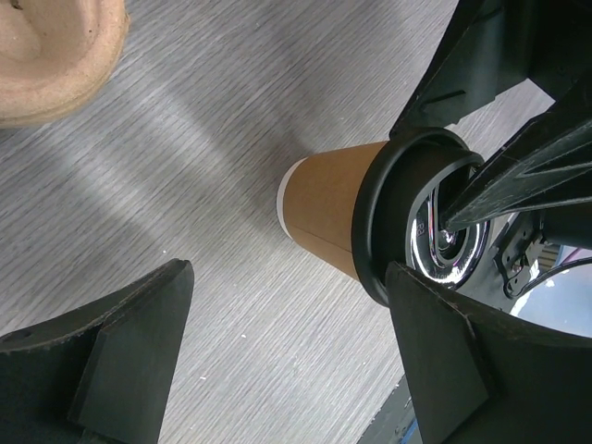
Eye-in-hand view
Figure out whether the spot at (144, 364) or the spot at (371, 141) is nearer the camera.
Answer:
the spot at (144, 364)
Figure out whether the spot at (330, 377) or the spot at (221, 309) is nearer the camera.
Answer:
the spot at (221, 309)
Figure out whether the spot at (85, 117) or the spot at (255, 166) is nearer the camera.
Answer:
the spot at (85, 117)
